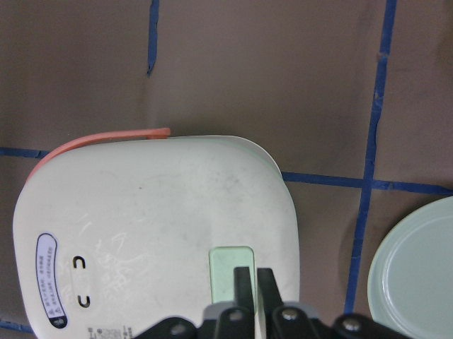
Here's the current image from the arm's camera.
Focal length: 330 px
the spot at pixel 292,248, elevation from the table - 17.4cm
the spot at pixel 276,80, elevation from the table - 0.0cm
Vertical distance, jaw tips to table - 21.2cm
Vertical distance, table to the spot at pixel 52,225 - 18.6cm
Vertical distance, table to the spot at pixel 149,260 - 18.7cm
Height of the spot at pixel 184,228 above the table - 18.6cm
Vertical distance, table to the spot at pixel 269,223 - 18.0cm
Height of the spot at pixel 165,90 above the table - 0.0cm
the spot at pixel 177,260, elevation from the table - 18.7cm
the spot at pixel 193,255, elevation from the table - 18.6cm
